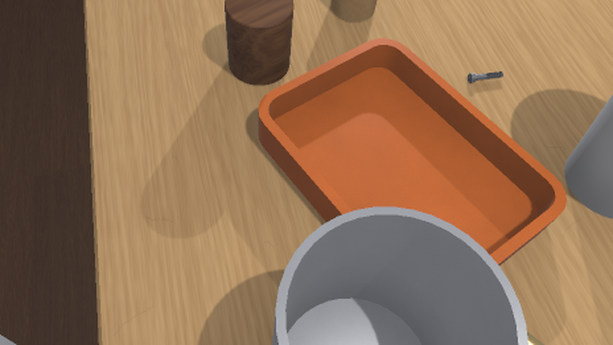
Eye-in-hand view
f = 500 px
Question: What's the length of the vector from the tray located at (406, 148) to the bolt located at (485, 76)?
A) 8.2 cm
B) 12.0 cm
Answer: A)

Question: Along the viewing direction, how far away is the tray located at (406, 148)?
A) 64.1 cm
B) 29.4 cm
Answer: B)

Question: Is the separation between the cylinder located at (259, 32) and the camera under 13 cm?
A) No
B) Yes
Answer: A)

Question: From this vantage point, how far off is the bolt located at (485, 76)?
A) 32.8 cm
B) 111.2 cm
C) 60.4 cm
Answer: A)

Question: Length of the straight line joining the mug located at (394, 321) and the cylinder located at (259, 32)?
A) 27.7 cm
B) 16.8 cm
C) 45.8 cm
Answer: B)

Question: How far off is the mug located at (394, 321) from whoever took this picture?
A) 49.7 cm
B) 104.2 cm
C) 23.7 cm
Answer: C)

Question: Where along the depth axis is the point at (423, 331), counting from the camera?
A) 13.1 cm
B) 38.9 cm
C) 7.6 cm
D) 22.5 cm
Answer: D)

